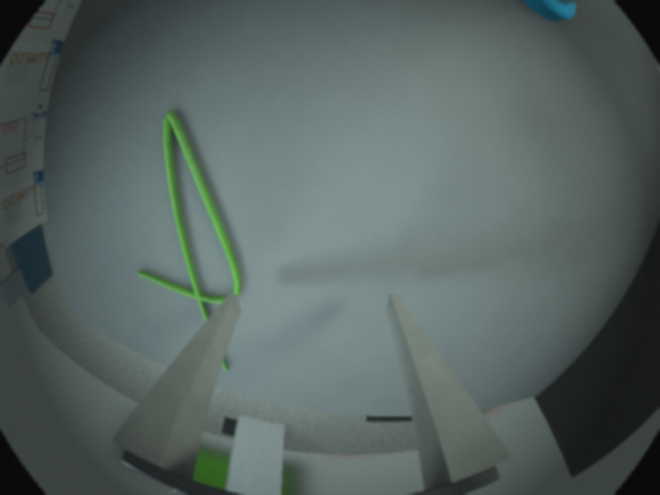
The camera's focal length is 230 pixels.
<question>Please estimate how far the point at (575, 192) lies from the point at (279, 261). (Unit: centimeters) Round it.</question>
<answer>The distance is about 28 centimeters.</answer>
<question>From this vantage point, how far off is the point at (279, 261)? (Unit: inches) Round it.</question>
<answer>6 inches.</answer>
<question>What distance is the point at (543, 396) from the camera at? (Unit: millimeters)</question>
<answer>I'd say 410 millimeters.</answer>
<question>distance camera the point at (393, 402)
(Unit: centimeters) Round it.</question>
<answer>I'd estimate 27 centimeters.</answer>
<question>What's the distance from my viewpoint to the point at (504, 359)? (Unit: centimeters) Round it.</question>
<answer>Maybe 25 centimeters.</answer>
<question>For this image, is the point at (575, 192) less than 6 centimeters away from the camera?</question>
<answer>no</answer>
